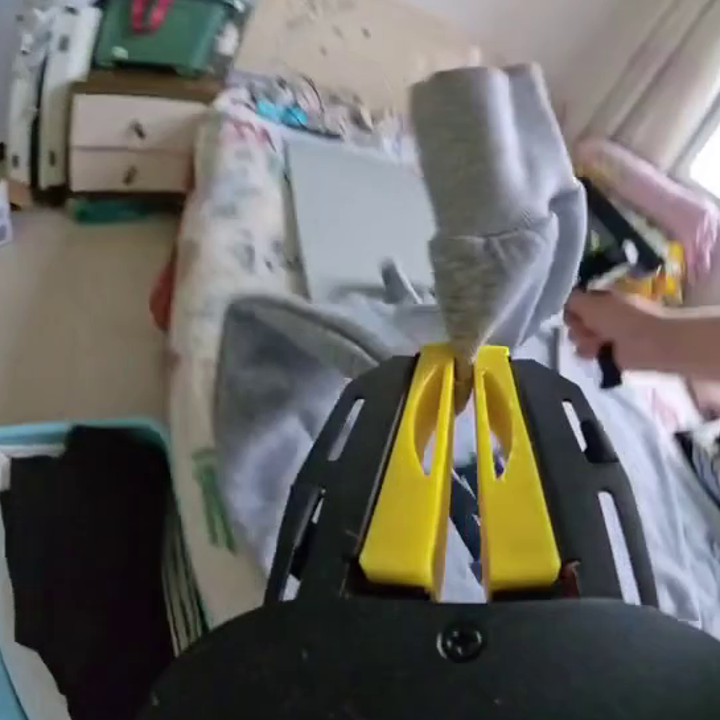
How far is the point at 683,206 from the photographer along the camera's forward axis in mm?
1070

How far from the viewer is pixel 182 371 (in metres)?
0.443

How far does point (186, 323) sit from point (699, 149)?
2.597 meters

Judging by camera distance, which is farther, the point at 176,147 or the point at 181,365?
the point at 176,147

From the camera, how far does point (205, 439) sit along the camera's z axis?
0.366 metres

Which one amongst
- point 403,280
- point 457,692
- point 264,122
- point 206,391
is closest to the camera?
point 457,692

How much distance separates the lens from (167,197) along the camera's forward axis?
127.8 cm

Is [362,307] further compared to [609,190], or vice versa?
[609,190]

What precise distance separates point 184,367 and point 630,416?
693mm

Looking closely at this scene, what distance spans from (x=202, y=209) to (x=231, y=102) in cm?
74.0

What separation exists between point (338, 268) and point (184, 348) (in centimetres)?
26.2

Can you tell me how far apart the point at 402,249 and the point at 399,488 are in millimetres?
695

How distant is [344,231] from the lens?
2.266 feet

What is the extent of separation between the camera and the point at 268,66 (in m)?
1.385

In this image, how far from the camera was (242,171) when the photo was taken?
78.0 centimetres

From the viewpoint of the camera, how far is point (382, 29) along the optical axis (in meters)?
1.391

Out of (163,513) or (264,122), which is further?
(264,122)

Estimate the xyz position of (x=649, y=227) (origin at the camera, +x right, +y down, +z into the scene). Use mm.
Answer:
(1167, -570, 1161)

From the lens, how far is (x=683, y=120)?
1223 mm

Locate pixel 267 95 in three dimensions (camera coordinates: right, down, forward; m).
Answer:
(-0.402, -0.951, 1.188)

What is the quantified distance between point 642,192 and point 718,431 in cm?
127.8

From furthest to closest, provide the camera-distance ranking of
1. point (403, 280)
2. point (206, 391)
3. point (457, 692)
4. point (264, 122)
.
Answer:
point (264, 122) > point (403, 280) > point (206, 391) > point (457, 692)

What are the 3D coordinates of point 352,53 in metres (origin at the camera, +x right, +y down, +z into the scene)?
(-0.139, -1.449, 1.456)
